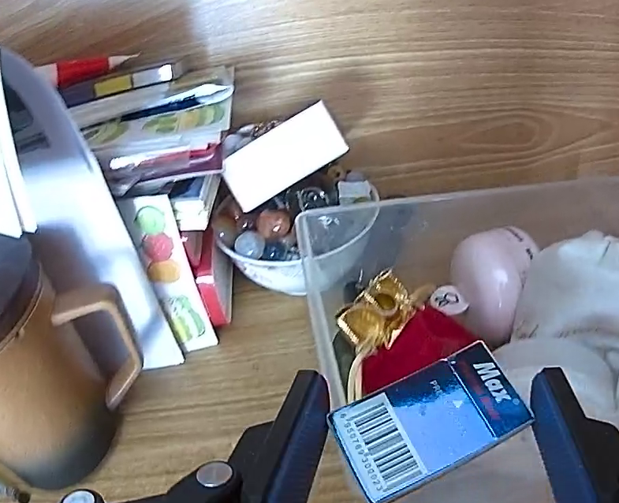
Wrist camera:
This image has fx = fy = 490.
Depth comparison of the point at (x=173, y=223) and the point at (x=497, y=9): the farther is the point at (x=497, y=9).
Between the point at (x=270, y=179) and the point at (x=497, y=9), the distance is 0.199m.
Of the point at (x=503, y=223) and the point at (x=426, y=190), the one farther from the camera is the point at (x=426, y=190).
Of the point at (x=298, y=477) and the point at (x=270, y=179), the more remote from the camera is the point at (x=270, y=179).
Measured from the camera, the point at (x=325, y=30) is 0.300m away.
